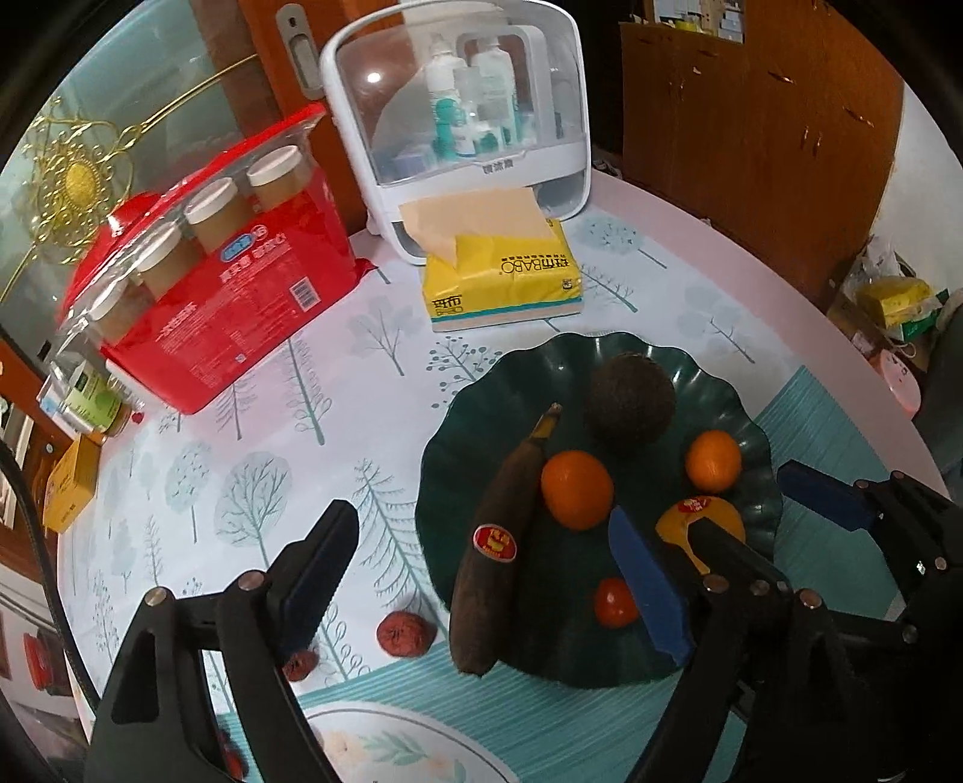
Q1. Pick the nearer of the red tomato @ (617, 610) and the yellow tissue pack @ (499, 278).
A1. red tomato

Q2. How wide is the small orange @ (576, 482) where the fingers would close on it (meters)? Leave out the unit.
A2. 0.038

Q3. What's the distance to the small orange @ (576, 482) from the camera position (meters)? Leave out the unit.
A3. 0.191

